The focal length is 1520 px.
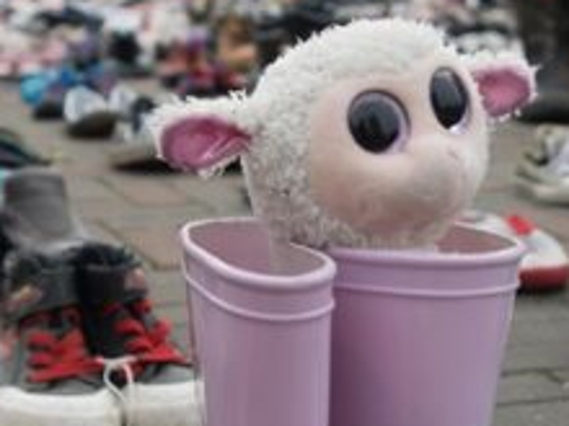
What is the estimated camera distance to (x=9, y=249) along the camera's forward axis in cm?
361

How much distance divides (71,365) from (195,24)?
7.96 metres

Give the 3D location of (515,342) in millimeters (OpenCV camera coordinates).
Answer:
(497, 280, 3289)

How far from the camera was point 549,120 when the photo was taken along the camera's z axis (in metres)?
6.95

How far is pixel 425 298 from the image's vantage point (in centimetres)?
143

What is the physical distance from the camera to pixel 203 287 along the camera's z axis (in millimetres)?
1449

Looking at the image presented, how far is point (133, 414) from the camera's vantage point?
2477 mm

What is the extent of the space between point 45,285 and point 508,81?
117cm

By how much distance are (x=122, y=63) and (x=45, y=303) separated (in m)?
6.49

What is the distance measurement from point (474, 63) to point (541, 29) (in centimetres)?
549

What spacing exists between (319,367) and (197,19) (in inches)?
369

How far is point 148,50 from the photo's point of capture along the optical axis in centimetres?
953

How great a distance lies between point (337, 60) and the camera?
1515 mm

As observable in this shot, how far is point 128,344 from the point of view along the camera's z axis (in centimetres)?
259

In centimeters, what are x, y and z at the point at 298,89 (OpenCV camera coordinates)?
(1, -12, 153)

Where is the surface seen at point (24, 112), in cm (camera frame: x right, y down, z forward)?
(-126, -49, 734)

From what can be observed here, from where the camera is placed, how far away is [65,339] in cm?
255
